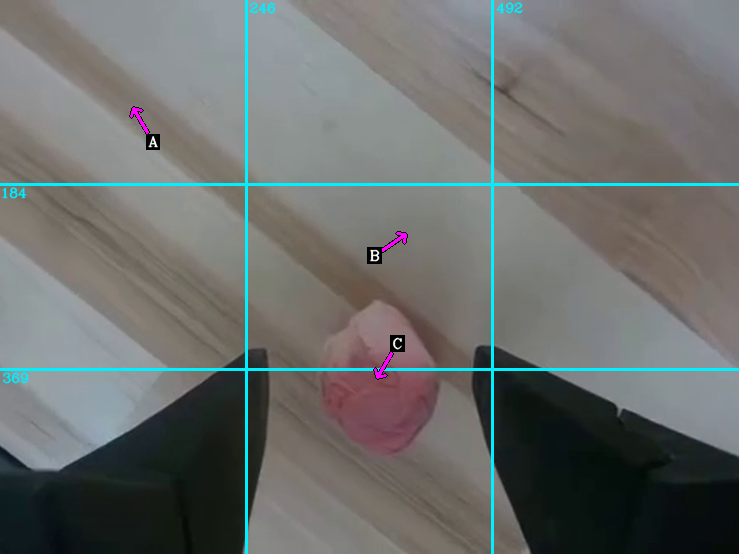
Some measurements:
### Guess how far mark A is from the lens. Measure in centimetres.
10.9 cm

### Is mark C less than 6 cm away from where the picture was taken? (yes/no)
No

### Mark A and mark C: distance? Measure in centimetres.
8.1 cm

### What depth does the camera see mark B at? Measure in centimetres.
11.1 cm

